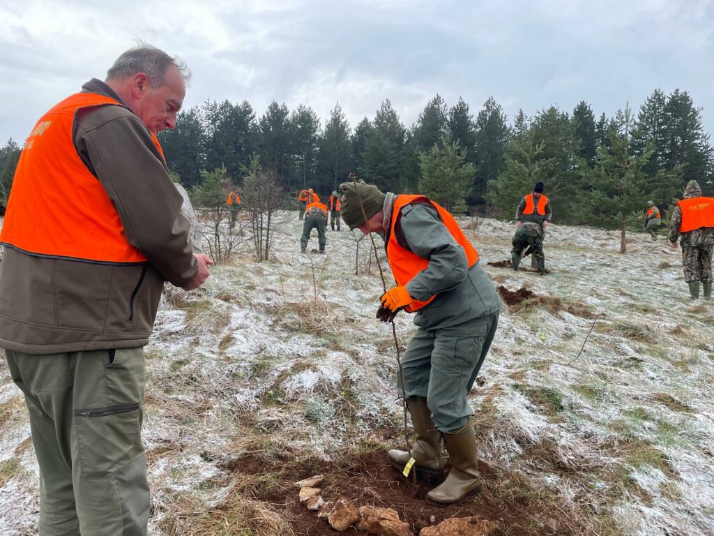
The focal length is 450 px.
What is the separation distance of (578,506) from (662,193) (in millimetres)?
24130

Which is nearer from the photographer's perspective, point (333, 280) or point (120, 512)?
point (120, 512)

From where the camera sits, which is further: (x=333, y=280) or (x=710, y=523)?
(x=333, y=280)

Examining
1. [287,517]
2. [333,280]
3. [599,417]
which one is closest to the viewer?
[287,517]

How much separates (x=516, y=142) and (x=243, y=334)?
66.7ft

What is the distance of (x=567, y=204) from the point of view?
25.0 m

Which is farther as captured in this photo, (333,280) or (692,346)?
(333,280)

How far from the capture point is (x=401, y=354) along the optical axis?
4820mm

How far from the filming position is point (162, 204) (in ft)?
5.08

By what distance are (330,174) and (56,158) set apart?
36519 mm

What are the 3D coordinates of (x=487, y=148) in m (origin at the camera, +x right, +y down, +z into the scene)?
(10.06, -9.25, 34.53)

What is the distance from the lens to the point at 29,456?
9.38 feet

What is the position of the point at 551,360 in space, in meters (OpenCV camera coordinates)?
(2.13, 1.01, 4.90)

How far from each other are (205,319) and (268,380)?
5.09 feet

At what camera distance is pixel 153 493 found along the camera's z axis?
2543 mm

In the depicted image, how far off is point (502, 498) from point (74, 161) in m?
2.78

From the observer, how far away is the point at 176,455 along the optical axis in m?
2.95

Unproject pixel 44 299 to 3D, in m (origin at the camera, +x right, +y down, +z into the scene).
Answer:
(-1.02, 0.10, 1.46)

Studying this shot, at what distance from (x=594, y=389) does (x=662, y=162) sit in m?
31.9

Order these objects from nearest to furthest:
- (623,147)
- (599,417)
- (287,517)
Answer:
(287,517)
(599,417)
(623,147)

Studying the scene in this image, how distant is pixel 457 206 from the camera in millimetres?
22328

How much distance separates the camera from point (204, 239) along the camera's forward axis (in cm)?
921

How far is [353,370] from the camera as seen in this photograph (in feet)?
13.8
